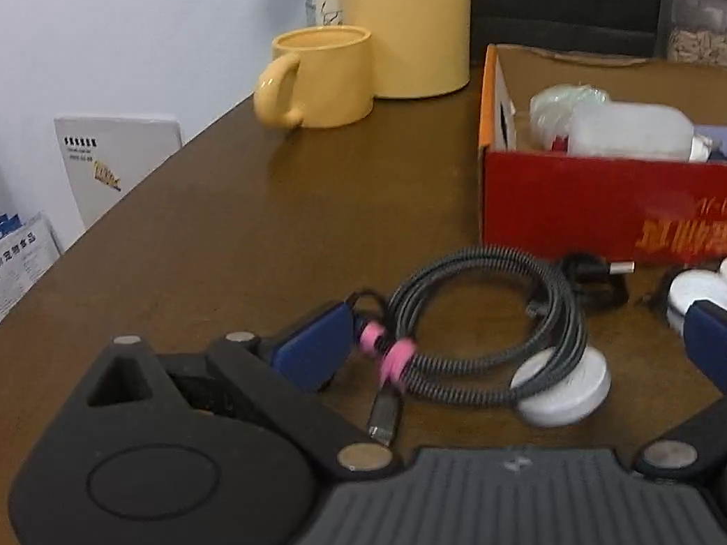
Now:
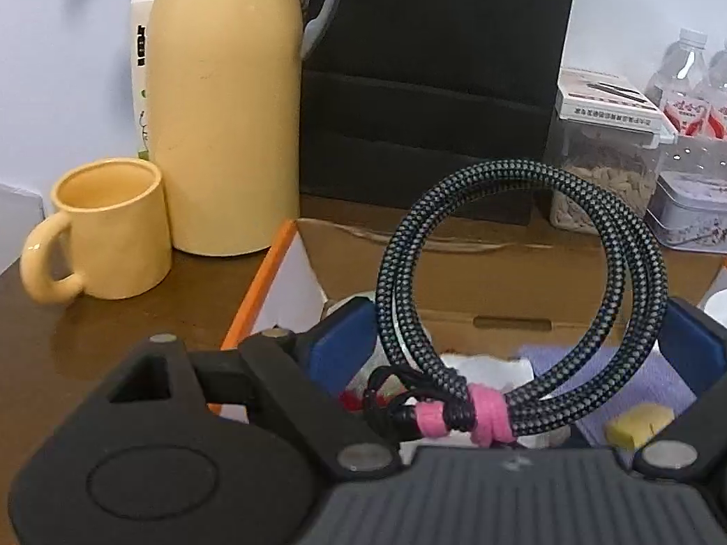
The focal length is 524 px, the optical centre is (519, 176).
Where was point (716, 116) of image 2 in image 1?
out of view
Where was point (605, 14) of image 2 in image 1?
out of view
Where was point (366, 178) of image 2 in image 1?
hidden
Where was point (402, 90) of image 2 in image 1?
out of view
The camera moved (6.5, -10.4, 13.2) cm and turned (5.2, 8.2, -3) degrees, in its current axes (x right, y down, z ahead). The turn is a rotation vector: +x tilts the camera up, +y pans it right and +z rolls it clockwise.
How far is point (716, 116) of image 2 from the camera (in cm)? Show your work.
Match in image 1: out of view, so can't triangulate
Depth by eye ≈ 58.4 cm
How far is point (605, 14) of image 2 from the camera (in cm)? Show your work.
Match in image 1: out of view, so can't triangulate
Depth by eye ≈ 58.3 cm
